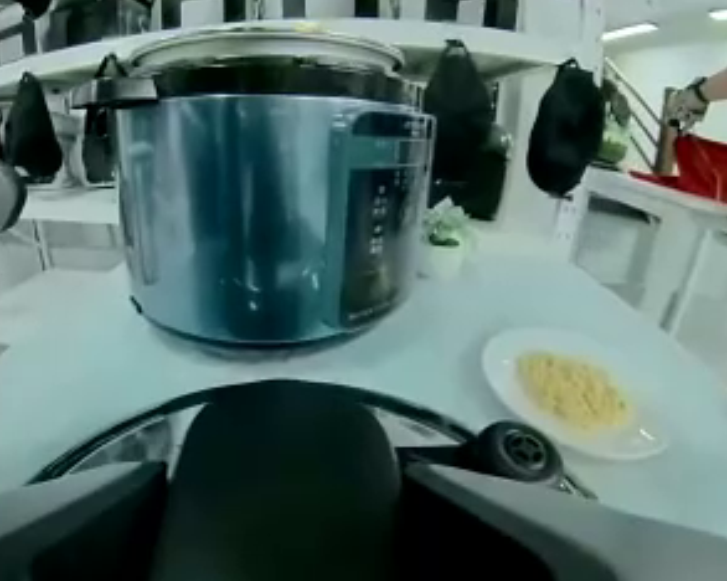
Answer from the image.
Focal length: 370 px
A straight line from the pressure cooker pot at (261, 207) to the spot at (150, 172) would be 0.073m long.
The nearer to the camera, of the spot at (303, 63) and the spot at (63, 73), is the spot at (303, 63).
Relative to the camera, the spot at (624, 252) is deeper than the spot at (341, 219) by 1.032m.
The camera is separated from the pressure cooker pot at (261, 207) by 0.198m.
